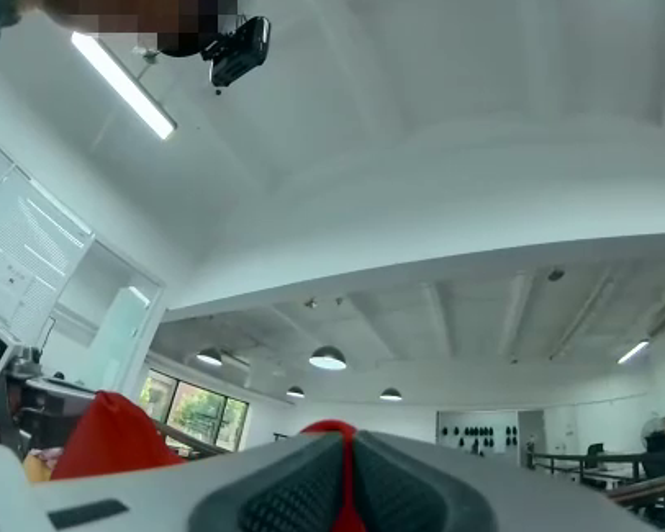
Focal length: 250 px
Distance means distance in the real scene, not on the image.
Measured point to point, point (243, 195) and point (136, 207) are 1.36 meters apart.
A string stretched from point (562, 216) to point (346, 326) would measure 4.87 meters.
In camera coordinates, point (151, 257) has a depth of 2.68 meters.
